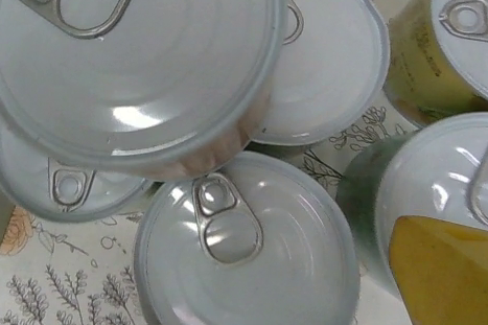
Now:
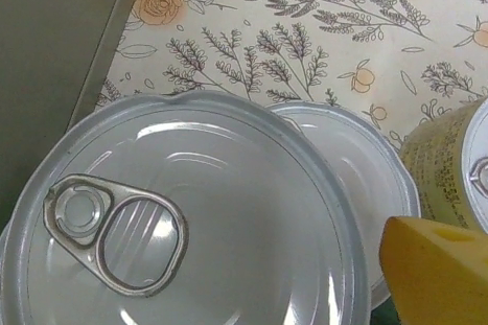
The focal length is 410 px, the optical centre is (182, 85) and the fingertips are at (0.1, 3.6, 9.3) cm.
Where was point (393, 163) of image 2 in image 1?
[366, 8]
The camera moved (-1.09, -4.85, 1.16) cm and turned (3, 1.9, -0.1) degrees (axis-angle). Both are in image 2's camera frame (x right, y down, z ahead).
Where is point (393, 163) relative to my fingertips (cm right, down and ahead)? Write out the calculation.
In image 1: (366, 8)
Lens distortion: small
With the camera's turn undone = (366, 8) rotated by (-3, -1.9, 0.1) degrees = (349, 31)
Parallax in y = 31 - 163 = -132 px
Pixels from centre = 31 - 85 = -54 px
Depth = (focal length * move down - pixels from centre * move ahead) / parallax = (410 * (-4.85) - (-54) * 1.16) / (-132) = (-1988.5 - (-62.64)) / (-132) = -1925.86 / (-132) = 14.6 cm
Right of the camera = (x - centre x) * depth / focal length = (393 - 182) * 14.6 / 410 = 7.5 cm
Down from the camera = (y - centre y) * depth / focal length = (163 - 85) * 14.6 / 410 = 2.8 cm
Offset = (right, down, depth) - fingertips = (7.5, 2.8, 14.6) - (0.1, 3.6, 9.3) = (7.4, -0.8, 5.3) cm
If I closed now, would that point be between the fingertips? no
